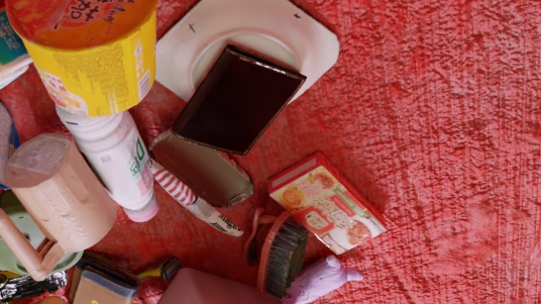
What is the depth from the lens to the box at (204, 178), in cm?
103.0
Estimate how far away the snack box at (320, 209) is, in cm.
111.0
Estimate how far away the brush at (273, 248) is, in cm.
112.2
